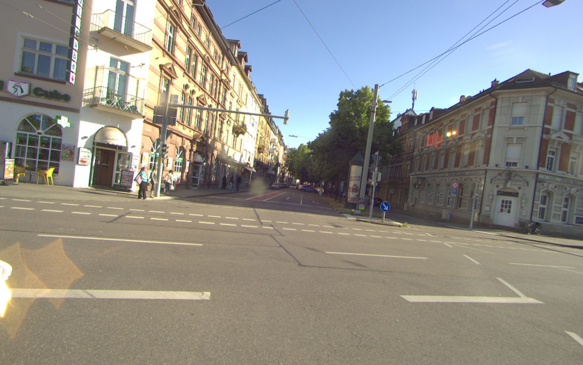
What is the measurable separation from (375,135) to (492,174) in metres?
10.6

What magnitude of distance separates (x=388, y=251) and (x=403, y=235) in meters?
4.79

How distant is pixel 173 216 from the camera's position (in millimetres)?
10205

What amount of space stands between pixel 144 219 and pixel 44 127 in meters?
15.9

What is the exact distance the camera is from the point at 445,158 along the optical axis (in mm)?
33964

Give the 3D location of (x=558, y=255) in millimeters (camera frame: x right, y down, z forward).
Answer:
(11432, 2688, 12910)

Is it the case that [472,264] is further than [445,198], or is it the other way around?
[445,198]

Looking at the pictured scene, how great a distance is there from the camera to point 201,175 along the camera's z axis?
1224 inches

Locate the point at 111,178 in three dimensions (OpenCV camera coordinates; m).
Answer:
(-11.48, -0.72, 18.95)

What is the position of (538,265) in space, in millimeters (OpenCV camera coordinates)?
(7760, 2252, 9448)

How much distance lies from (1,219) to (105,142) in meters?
11.8

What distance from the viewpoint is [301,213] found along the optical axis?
1781 centimetres

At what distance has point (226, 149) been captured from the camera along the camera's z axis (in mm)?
37632

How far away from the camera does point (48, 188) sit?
43.6ft

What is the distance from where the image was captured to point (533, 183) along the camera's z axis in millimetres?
23718

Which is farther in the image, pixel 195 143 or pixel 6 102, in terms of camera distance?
pixel 195 143

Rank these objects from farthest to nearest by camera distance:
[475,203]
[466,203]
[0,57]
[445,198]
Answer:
[445,198]
[466,203]
[475,203]
[0,57]

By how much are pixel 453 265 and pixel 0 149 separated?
781 inches

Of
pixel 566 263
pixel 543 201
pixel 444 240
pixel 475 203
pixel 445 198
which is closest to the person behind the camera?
pixel 566 263

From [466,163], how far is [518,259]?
73.7ft

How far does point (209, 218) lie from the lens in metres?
10.5

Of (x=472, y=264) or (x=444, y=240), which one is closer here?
(x=472, y=264)

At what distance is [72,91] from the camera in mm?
15460
